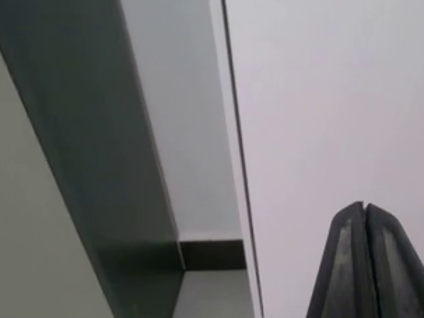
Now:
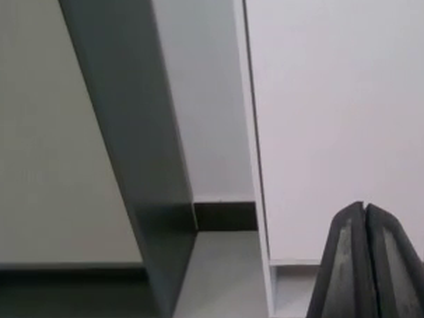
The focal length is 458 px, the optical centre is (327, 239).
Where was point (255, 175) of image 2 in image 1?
[245, 233]
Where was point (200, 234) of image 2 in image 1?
[188, 274]
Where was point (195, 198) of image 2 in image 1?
[180, 236]
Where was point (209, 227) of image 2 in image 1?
[198, 266]
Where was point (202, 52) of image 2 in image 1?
[185, 78]
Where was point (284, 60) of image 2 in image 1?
[279, 104]
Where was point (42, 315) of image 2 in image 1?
out of view
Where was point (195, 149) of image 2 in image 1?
[179, 184]
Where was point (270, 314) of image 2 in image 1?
out of view
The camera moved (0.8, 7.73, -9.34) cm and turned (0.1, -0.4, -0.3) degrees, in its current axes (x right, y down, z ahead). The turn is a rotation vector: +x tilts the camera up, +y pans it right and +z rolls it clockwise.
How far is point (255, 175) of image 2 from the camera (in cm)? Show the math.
Same point in image 1: (245, 233)
Lens distortion: small
With the camera's turn undone = (245, 233) rotated by (-0.1, 0.4, 0.3) degrees = (248, 233)
Parallax in y = 233 - 175 = 58 px
Pixels from centre = 233 - 239 = -6 px
Depth = (focal length * move down - pixels from centre * move ahead) / parallax = (458 * 7.73 - (-6) * (-9.34)) / 58 = (3540.34 - 56.04) / 58 = 3484.3 / 58 = 60.1 cm
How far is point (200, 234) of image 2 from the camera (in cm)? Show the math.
Same point in image 1: (188, 274)
Lens distortion: small
With the camera's turn undone = (188, 274) rotated by (-0.1, 0.4, 0.3) degrees = (191, 274)
Parallax in y = 274 - 234 = 40 px
Pixels from centre = 274 - 239 = 35 px
Depth = (focal length * move down - pixels from centre * move ahead) / parallax = (458 * 7.73 - 35 * (-9.34)) / 40 = (3540.34 - (-326.9)) / 40 = 3867.24 / 40 = 96.7 cm
